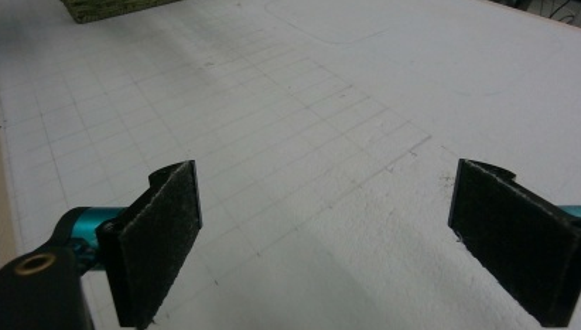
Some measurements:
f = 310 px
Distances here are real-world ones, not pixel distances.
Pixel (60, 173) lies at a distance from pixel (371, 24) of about 0.316 m.
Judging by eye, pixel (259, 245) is 0.157 m from the camera.
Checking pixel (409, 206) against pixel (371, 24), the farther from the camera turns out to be pixel (371, 24).
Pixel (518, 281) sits 0.071 m from the camera.
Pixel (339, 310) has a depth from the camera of 0.135 m.
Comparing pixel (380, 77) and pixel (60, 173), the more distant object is pixel (380, 77).
